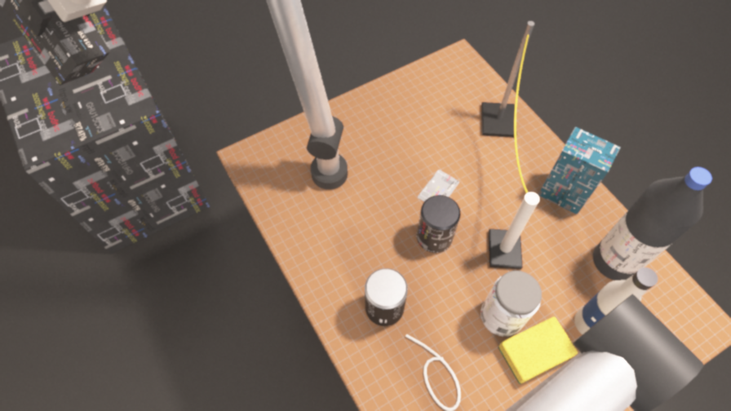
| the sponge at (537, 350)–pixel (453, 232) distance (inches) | 10.0 |
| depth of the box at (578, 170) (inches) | 39.4 |
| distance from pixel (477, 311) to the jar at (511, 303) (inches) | 5.5 |
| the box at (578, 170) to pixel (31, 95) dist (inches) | 56.2 |
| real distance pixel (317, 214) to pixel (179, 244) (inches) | 36.3 |
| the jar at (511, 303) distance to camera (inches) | 34.4 |
